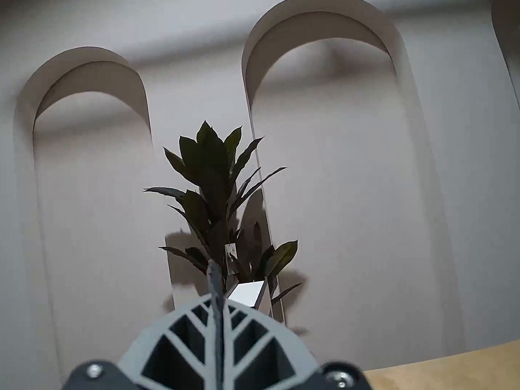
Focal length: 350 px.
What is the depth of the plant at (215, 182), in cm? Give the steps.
Real span ~ 60.9 cm
Opposite edges: (205, 121), (230, 269)
Apparent span = sqrt((230 - 205)**2 + (269 - 121)**2) = 150 px
Distance from the camera = focal length * real span / apparent span = 350 * 60.9 / 150 = 142.1 cm
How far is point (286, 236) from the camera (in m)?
1.792
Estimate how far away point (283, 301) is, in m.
1.773
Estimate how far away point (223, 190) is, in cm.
141.2
